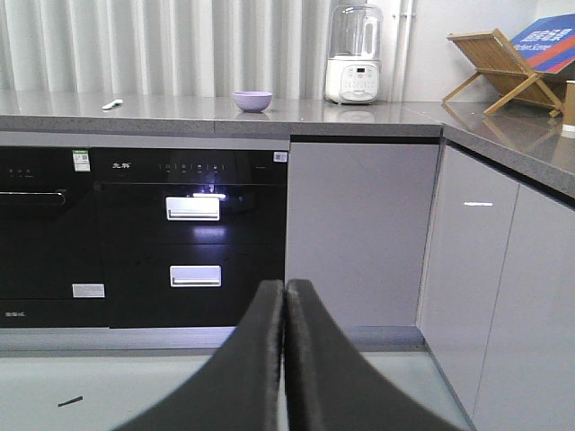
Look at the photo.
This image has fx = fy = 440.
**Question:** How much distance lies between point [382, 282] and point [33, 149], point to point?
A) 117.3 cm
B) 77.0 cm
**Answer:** A

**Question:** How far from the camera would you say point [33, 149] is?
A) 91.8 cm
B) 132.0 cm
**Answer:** B

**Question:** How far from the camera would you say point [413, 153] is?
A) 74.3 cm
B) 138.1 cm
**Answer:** B

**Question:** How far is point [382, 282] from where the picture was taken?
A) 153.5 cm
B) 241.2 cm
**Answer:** A

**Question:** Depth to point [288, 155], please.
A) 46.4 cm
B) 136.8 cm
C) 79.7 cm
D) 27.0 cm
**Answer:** B

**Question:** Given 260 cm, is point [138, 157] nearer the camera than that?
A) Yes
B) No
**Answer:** A

